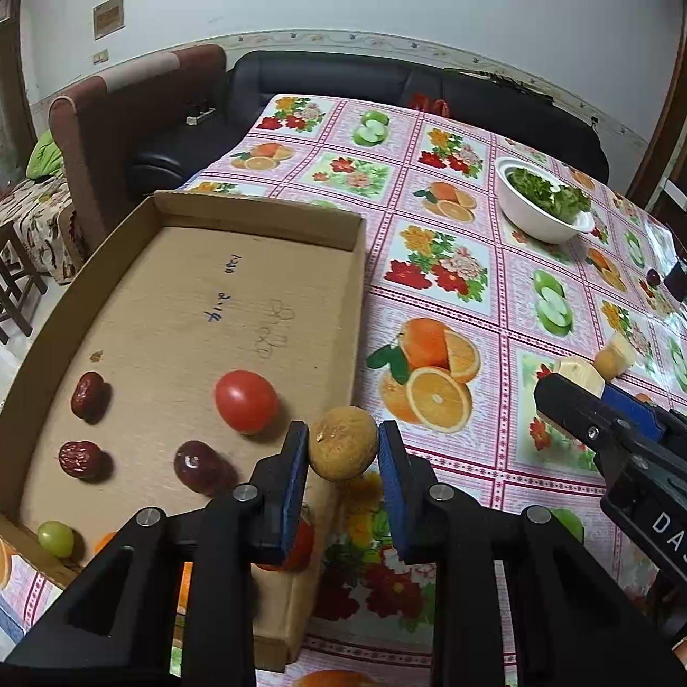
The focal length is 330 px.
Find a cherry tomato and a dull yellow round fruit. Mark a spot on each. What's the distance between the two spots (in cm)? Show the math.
Cherry tomato: at (245, 397), depth ≈ 15.9 cm
Dull yellow round fruit: at (345, 437), depth ≈ 11.0 cm
Difference in the image plane ≈ 5.0 cm
Depth difference = 15.9 - 11.0 = 4.9 cm
Distance = √(difference in the image plane² + depth difference²) = √(5.0² + 4.9²) = 7.0 cm
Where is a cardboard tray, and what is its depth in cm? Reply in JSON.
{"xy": [148, 316], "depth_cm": 21.2}
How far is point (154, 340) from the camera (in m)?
0.201
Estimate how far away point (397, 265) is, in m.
0.279
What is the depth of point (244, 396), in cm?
15.9
